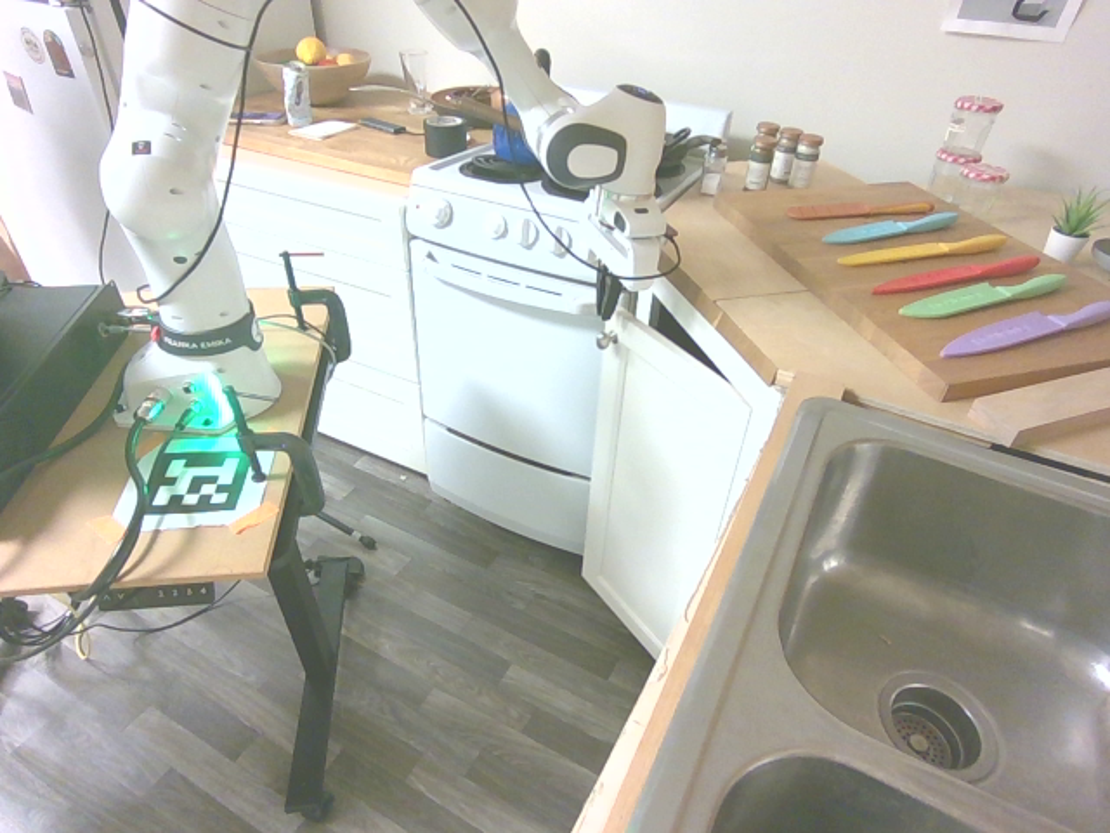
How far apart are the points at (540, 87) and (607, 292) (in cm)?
31.5
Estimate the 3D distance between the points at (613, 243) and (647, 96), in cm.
21.1
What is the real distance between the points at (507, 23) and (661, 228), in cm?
33.5
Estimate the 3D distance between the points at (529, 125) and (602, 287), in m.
0.270
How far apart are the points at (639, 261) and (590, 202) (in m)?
0.173
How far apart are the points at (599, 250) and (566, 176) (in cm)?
18.3
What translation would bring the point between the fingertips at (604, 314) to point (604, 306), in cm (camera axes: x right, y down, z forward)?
-0.2, -1.0, -2.6
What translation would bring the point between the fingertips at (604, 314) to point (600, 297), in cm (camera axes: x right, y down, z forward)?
-0.7, -2.5, -2.3
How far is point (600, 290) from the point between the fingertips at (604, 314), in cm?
4.5
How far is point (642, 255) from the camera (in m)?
0.981
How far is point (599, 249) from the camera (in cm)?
108.5
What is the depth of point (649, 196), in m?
0.990
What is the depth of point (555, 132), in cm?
90.8
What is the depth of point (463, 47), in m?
0.805
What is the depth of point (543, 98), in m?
0.967
